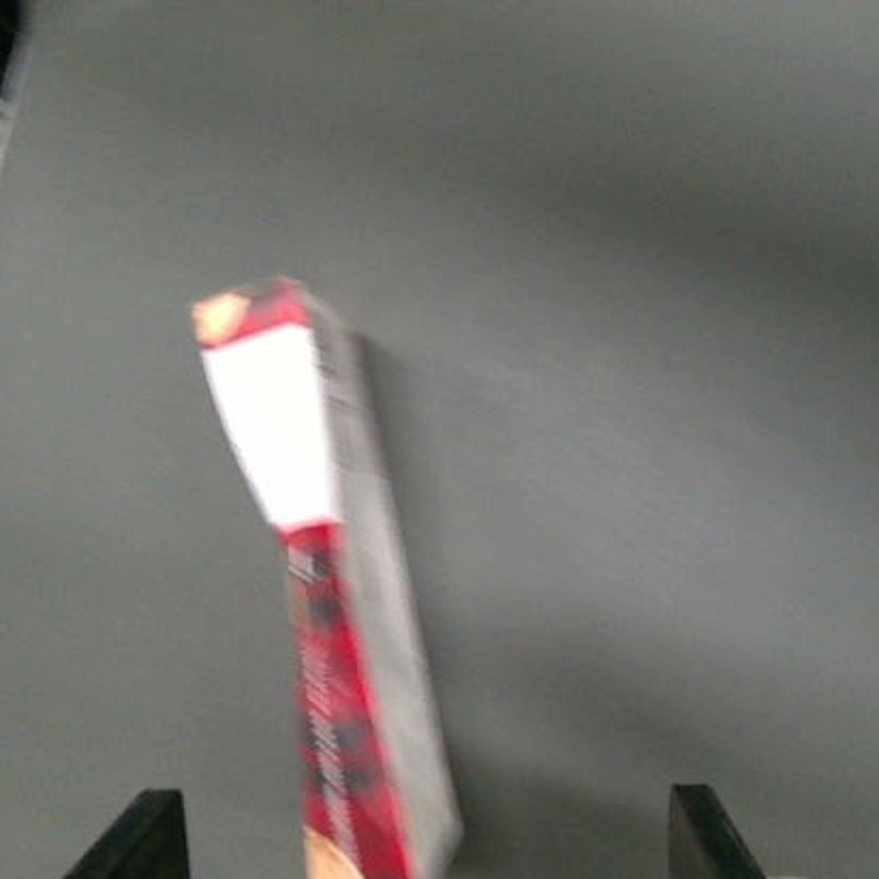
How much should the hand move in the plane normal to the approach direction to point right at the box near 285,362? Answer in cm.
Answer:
left by 6.2, up by 8.7
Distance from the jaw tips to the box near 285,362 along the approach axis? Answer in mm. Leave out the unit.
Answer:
169
